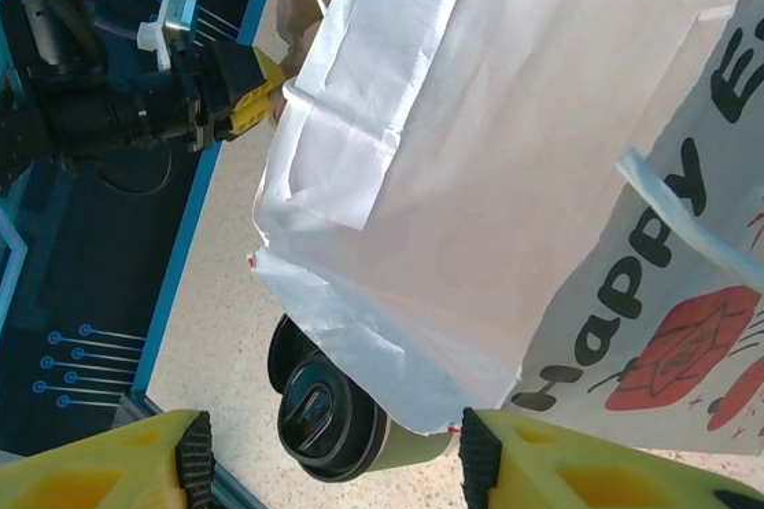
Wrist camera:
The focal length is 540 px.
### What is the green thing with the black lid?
A cup or tumbler

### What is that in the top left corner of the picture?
It's a black robot arm with a yellow gripper.

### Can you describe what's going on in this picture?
A camera looks down past two yellow gripper fingers at an open white paper bag with black lettering and red drawings, lying on a speckled surface. A green container with a black lid sits partly under the bag's edge. At the upper left, a dark robot arm with a yellow gripper reaches toward the bag, over a dark area with blue edging and circuit-like lines.

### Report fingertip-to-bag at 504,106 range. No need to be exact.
~0.19 m

